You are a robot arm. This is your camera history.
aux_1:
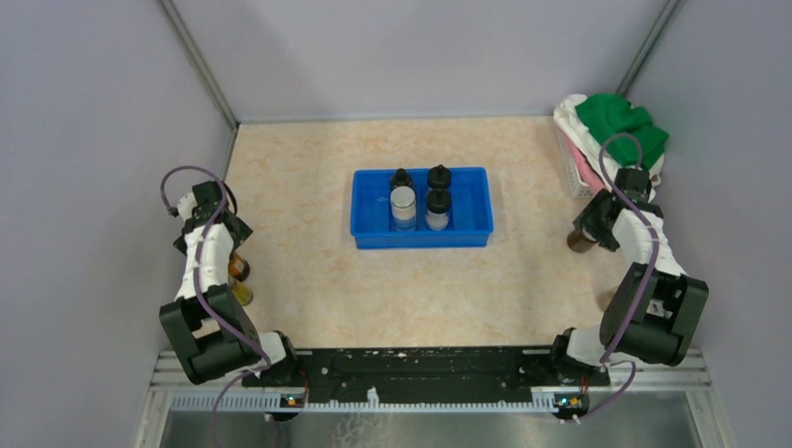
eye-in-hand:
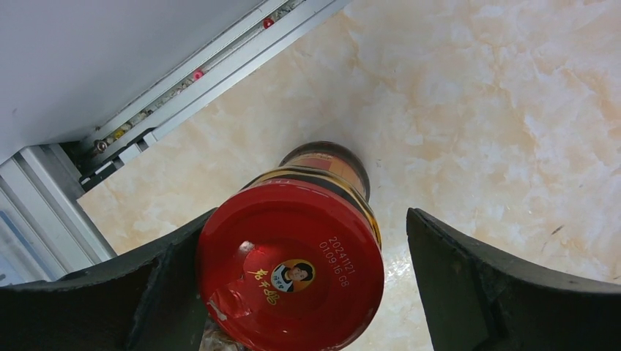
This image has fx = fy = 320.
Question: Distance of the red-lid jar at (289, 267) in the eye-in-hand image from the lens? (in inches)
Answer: 4.1

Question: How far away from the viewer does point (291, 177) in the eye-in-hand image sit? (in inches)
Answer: 4.4

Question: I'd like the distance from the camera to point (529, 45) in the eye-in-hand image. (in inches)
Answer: 7.9

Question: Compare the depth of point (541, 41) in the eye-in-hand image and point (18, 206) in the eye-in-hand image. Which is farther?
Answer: point (18, 206) in the eye-in-hand image

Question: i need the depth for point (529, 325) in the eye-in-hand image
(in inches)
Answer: 2.5

